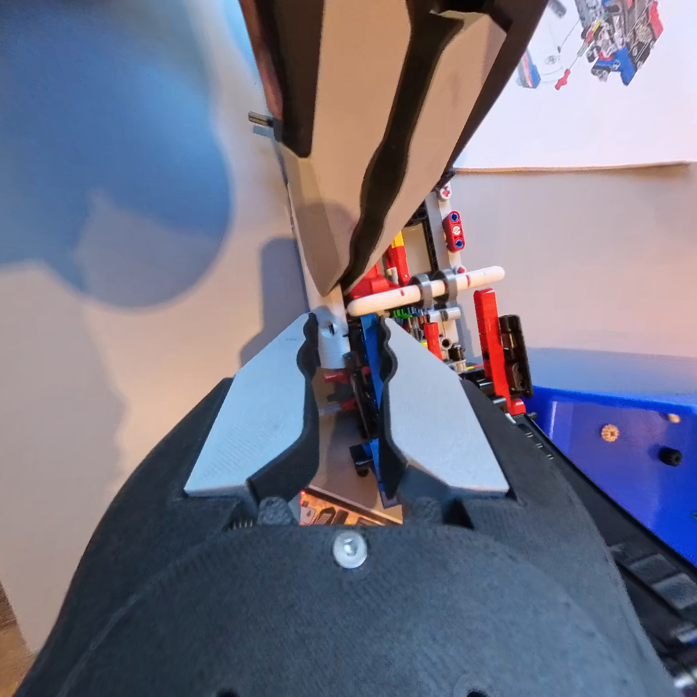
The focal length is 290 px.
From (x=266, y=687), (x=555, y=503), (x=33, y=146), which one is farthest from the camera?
(x=33, y=146)

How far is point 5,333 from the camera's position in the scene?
0.168m

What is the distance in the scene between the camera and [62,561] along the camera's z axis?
0.597 feet

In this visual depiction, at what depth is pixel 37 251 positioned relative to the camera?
167 millimetres

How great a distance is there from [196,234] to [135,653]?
0.617ft

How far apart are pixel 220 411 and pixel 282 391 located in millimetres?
18

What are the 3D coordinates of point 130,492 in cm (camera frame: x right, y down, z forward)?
(-4.6, 3.0, 6.2)

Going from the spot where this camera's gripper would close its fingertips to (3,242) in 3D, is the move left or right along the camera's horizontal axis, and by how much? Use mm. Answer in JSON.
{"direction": "left", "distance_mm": 193}

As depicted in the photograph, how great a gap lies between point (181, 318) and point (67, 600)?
0.157 meters

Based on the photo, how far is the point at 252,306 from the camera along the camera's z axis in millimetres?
185

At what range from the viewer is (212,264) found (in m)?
0.180

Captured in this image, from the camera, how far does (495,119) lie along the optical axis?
7.60 inches

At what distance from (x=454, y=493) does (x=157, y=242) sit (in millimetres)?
201

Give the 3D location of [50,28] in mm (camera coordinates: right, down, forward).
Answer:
(-162, -174, 159)

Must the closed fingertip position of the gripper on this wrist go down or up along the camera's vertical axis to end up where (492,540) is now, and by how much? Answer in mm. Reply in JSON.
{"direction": "down", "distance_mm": 48}

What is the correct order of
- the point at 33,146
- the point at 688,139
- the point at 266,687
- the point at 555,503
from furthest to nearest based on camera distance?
the point at 688,139, the point at 33,146, the point at 555,503, the point at 266,687

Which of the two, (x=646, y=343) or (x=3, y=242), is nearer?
(x=3, y=242)

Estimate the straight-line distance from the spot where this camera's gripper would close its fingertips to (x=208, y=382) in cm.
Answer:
10.0

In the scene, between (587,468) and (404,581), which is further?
(587,468)

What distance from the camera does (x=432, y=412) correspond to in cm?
8.2

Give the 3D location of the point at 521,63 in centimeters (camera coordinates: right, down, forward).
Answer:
(11.4, -18.8, 19.2)

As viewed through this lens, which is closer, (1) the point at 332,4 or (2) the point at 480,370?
(1) the point at 332,4

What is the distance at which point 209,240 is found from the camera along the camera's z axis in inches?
7.03

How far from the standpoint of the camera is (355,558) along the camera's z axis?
0.052 m

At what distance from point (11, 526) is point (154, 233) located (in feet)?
0.645

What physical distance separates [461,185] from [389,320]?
0.131 meters

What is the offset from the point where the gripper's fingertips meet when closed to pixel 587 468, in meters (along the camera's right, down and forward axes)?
(0.183, 0.105, 0.070)
